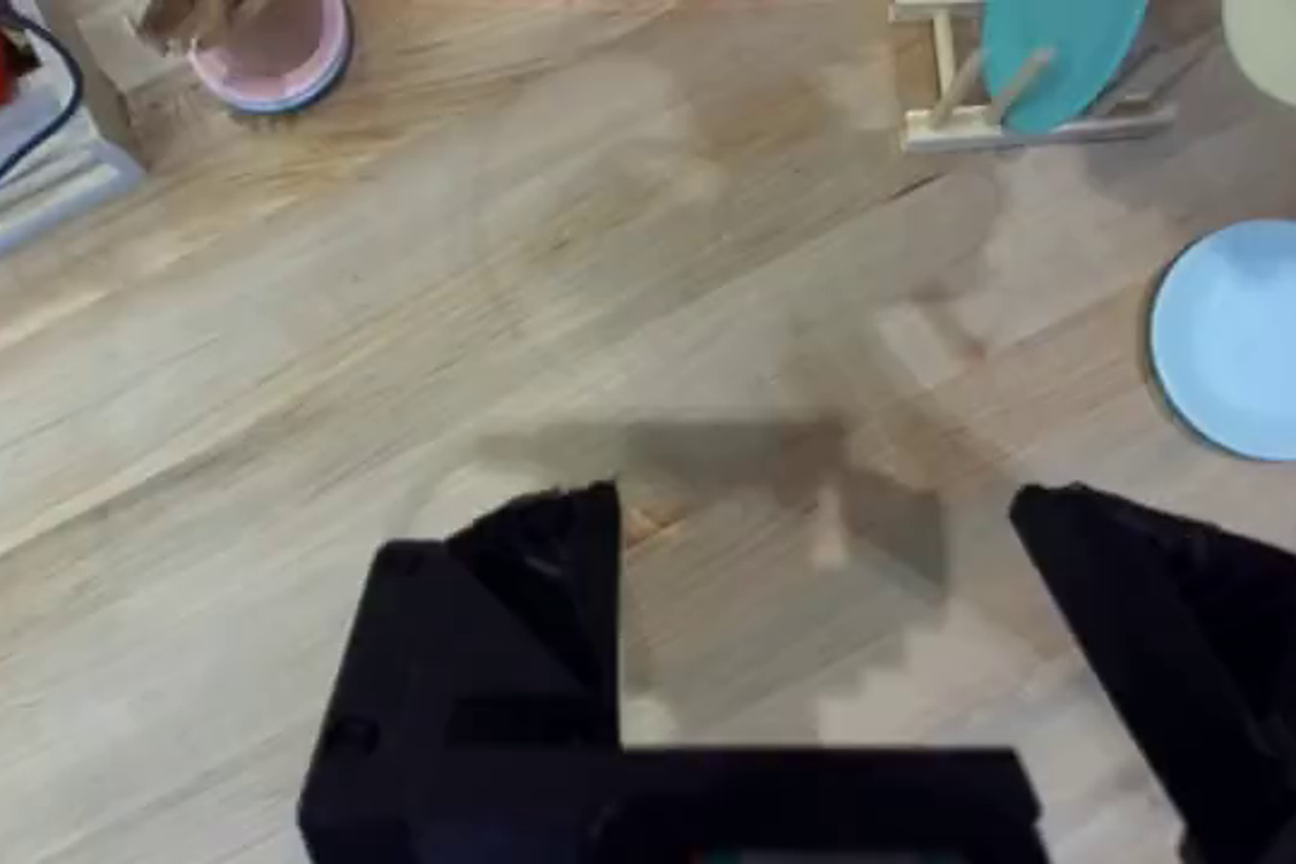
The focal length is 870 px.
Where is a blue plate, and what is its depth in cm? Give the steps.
Pixel: (1275, 313)
Endpoints: (1272, 222), (1272, 459)
Size in pixels = 459 - 222 = 237 px
Actual size ≈ 11.4 cm
Depth = focal length × actual size / size in pixels = 870 × 11.4 / 237 = 41.8 cm
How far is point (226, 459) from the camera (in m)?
0.42
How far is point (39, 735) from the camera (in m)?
0.41
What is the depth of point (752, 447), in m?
0.42
